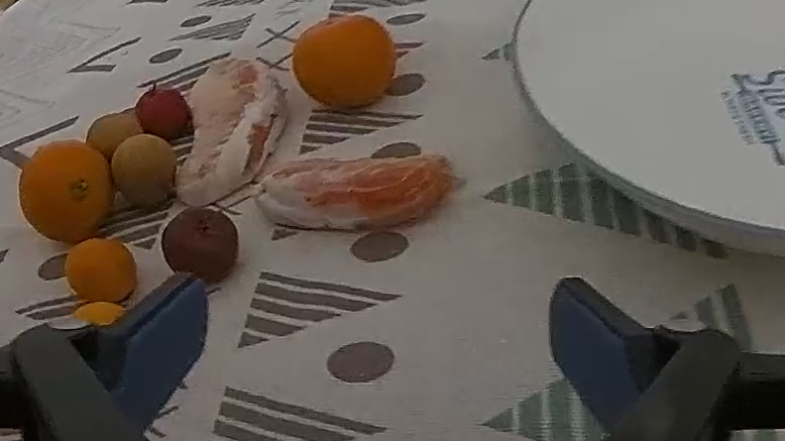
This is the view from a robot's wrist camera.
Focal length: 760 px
Two claims: the small orange fruit at (x=345, y=58) is to the left of the dark brown round fruit at (x=200, y=240), or the small orange fruit at (x=345, y=58) is to the right of the dark brown round fruit at (x=200, y=240), from the camera's view. Which direction appears in the false claim: left or right?

Left.

If this photo were mirrored horizontally, would the dark brown round fruit at (x=200, y=240) appear to the right or left of the small orange fruit at (x=345, y=58)?

Right.

When a scanner sweeps this picture from top to bottom, does it reach the dark brown round fruit at (x=200, y=240) earlier than the small red fruit at (x=160, y=112)?

No.

In pixel coordinates with the origin at the top-left and y increasing downward, which has the smaller y value: the small orange fruit at (x=345, y=58) or the dark brown round fruit at (x=200, y=240)?

The small orange fruit.

Suppose the arm on whichever side of the frame is closer handles the small red fruit at (x=160, y=112). Is that the left-side arm?

Yes.

